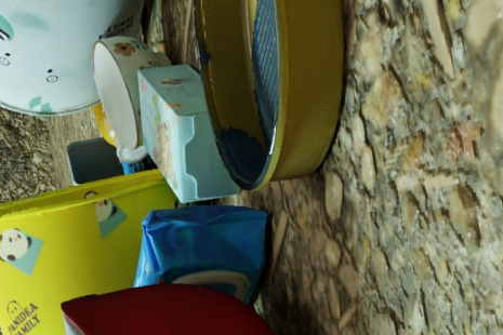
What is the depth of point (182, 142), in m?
0.823
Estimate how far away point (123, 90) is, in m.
0.957
